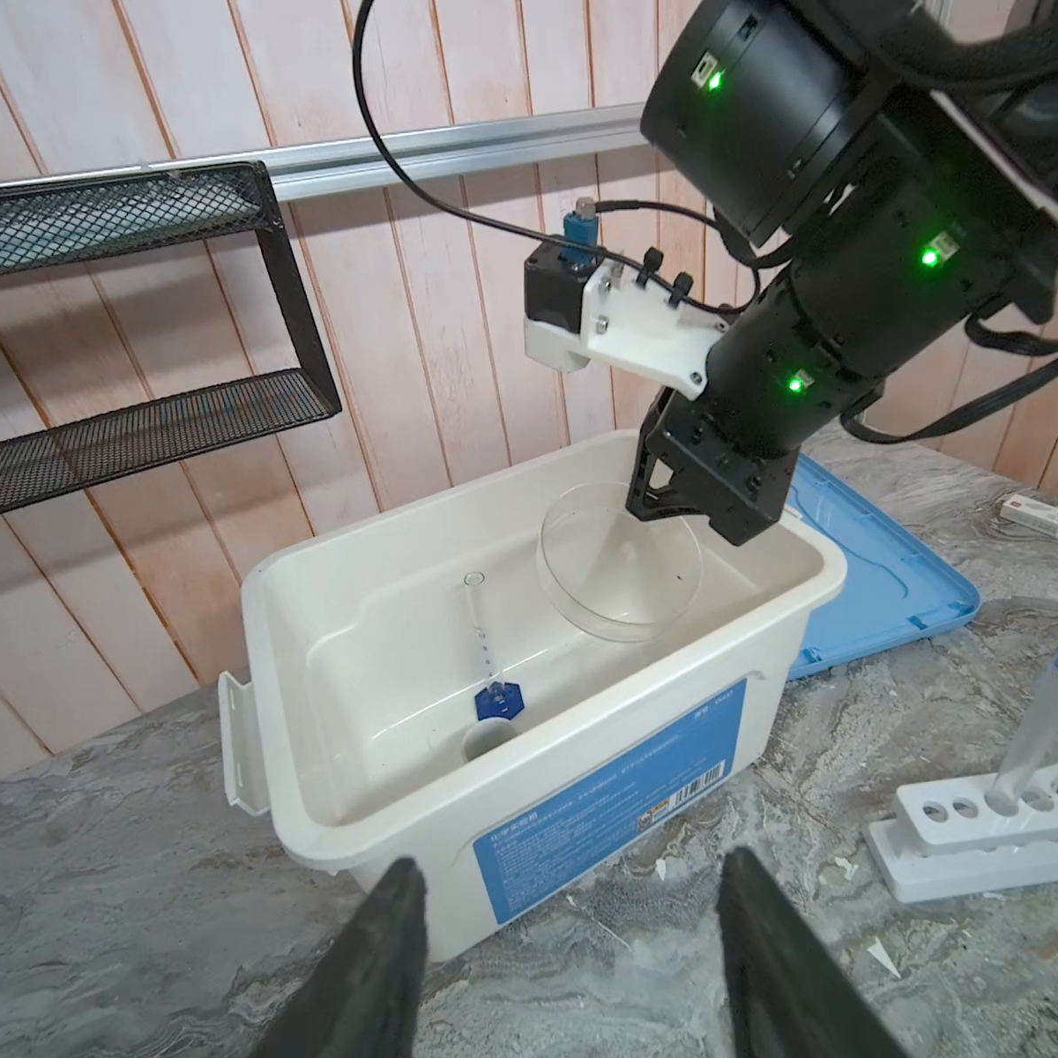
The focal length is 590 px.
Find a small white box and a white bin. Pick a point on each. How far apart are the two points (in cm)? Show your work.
Small white box: at (1048, 519), depth ≈ 61.8 cm
White bin: at (578, 802), depth ≈ 32.6 cm
Difference across the image ≈ 52.0 cm
Depth difference = 61.8 − 32.6 = 29.2 cm
Straight-line distance = √(difference across the image² + depth difference²) = √(52.0² + 29.2²) = 59.6 cm
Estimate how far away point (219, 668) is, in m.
0.56
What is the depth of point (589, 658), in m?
0.54
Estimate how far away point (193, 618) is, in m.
0.53
